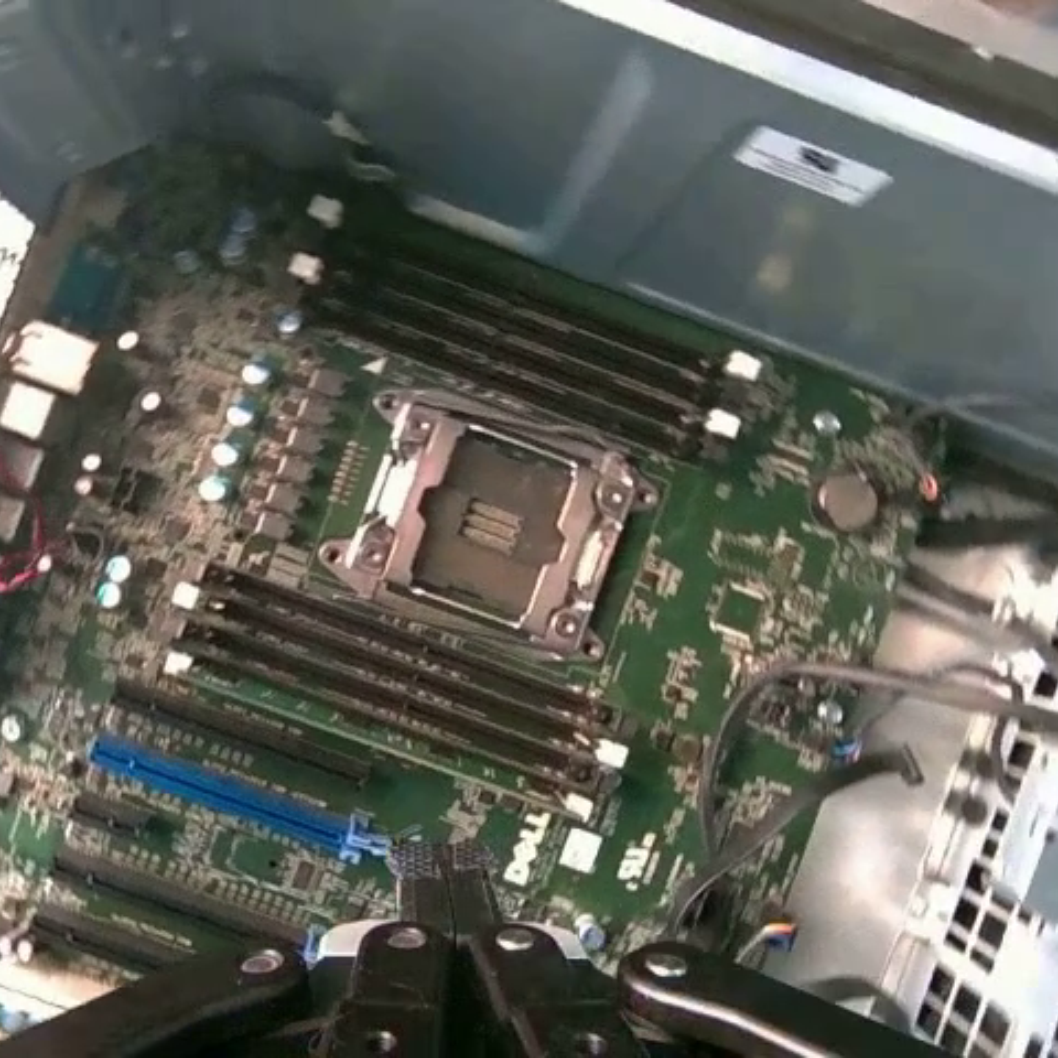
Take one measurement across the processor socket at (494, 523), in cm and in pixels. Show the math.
Real size ~ 8.4 cm
Edges: (376, 482), (607, 563)
Apparent size = sqrt((607 - 376)**2 + (563 - 482)**2) = 245 px
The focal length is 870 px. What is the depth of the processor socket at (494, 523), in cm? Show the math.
Distance = focal length * real size / apparent size = 870 * 8.4 / 245 = 29.8 cm
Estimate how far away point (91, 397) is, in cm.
29.9
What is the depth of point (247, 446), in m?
0.300
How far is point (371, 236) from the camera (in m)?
0.301
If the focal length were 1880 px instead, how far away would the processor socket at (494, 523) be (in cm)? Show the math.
Distance = focal length * real size / apparent size = 1880 * 8.4 / 245 = 64.5 cm
